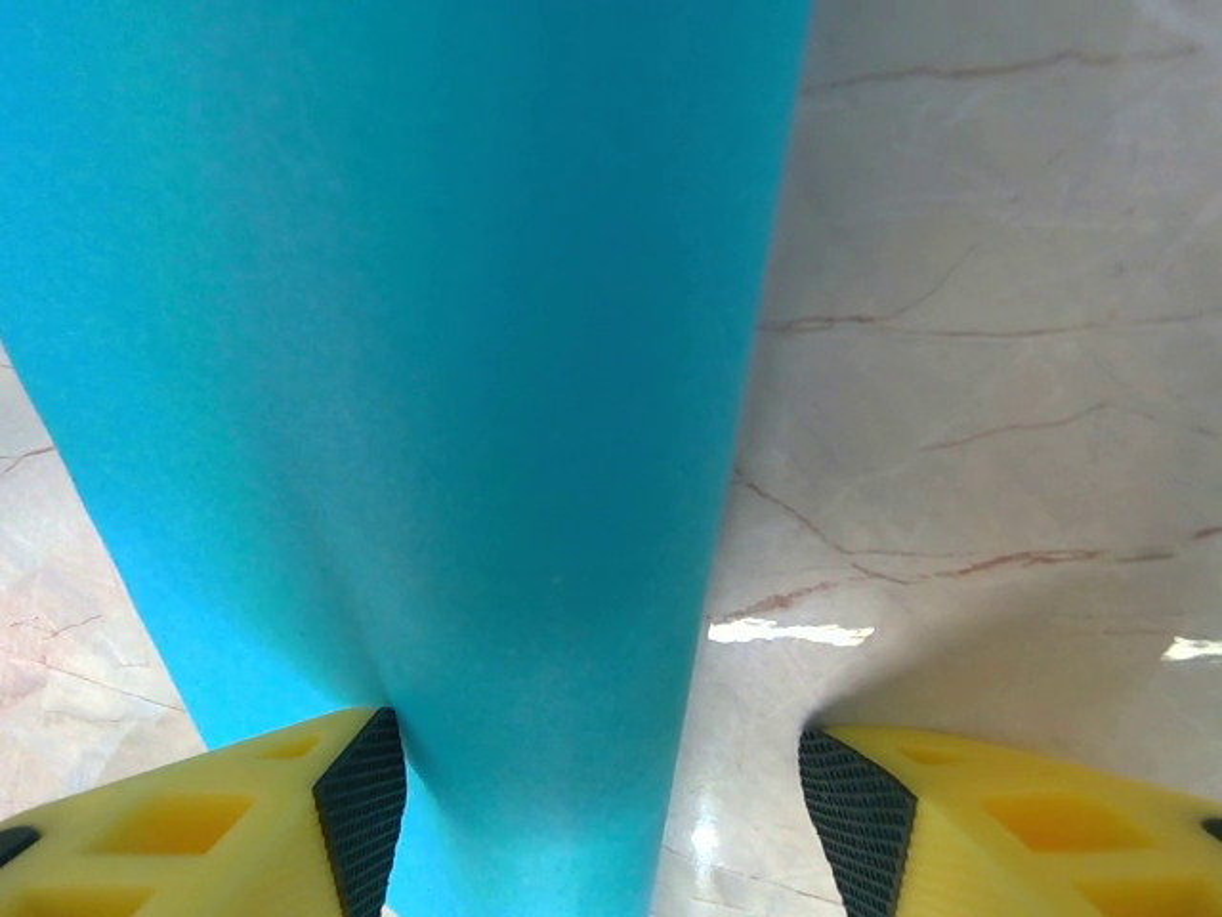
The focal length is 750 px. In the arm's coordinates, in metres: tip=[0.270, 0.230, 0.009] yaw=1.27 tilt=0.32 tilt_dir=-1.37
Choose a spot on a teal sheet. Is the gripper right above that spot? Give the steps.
Teal sheet: at (379, 287)
Spot straight below the gripper: (615, 740)
Offset right in the picture ≈ -0.021 m
Offset up in the picture ≈ 0.057 m
Picture right, in the arm's axes = (cos(yaw), sin(yaw)) = (cos(1.27), sin(1.27)) = (0.296, 0.955)
Picture up, in the arm's axes = (-sin(yaw), cos(yaw)) = (-0.955, 0.296)
Move = offset right · picture right + offset up · picture up = -0.021 · (0.296, 0.955) + 0.057 · (-0.955, 0.296) = (-0.061, -0.003) m
Target = tip + move = (0.270, 0.230) + (-0.061, -0.003) = (0.209, 0.227) m
Length of the move = √((-0.061)² + (-0.003)²) = 0.061 m
Lined up (within 0.02 m)? 0.061 ≥ 0.02, so no
